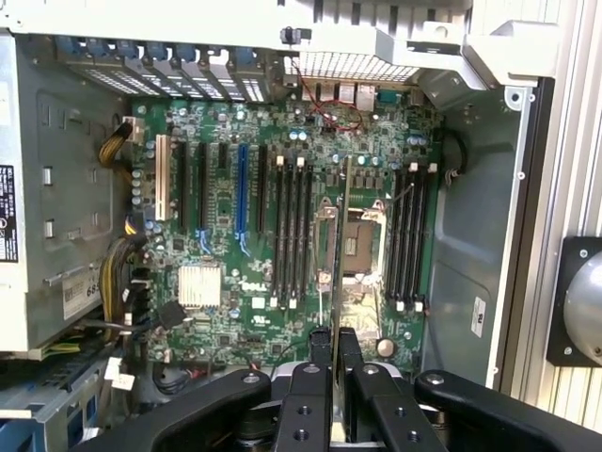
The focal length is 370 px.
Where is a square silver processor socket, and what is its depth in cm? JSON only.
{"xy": [362, 240], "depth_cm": 39.6}
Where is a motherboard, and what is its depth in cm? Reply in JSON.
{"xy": [226, 312], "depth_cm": 40.5}
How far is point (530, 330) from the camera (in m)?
0.45
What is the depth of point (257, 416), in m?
0.10
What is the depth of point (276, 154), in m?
0.38
